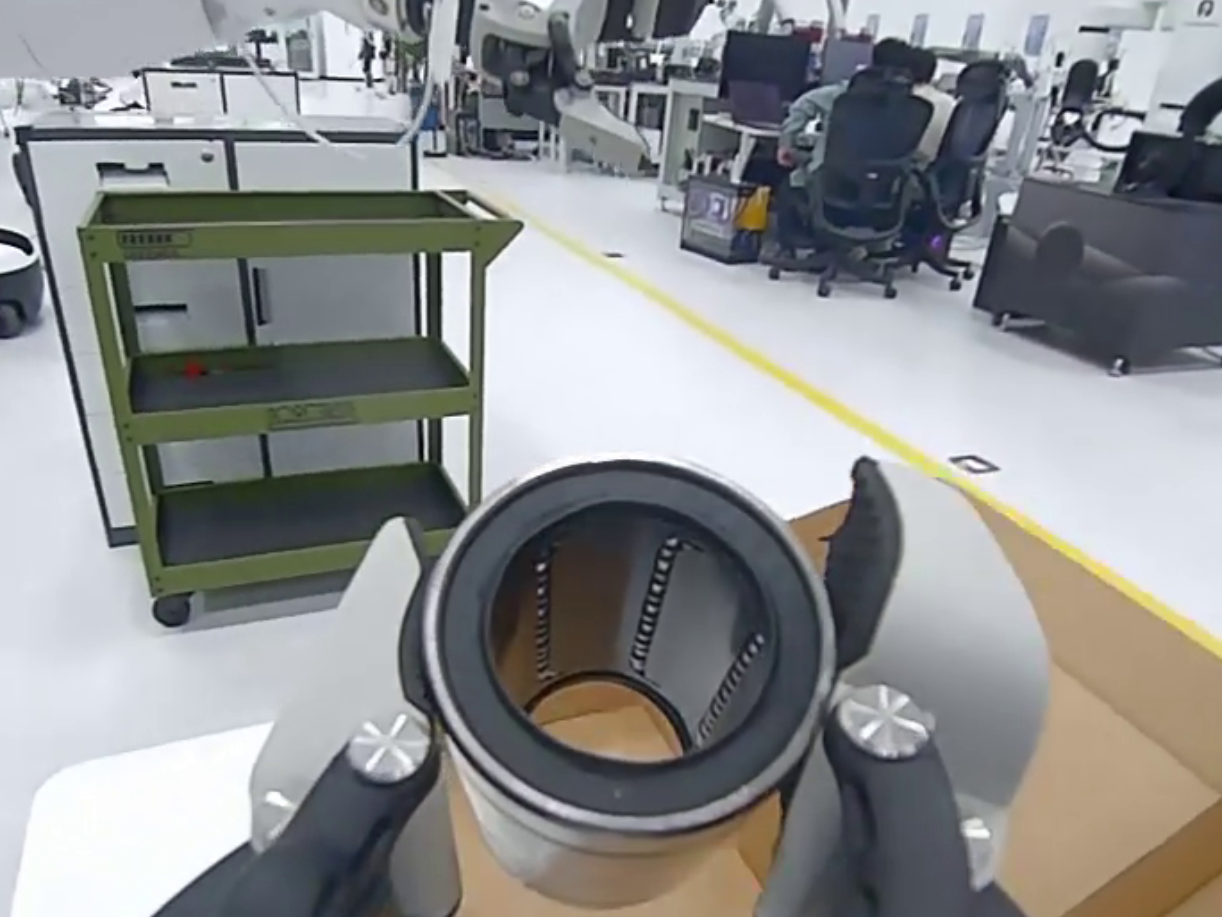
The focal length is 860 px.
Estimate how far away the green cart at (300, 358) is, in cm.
157.8
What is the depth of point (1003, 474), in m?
2.363
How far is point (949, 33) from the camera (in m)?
5.757
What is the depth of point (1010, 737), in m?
0.089
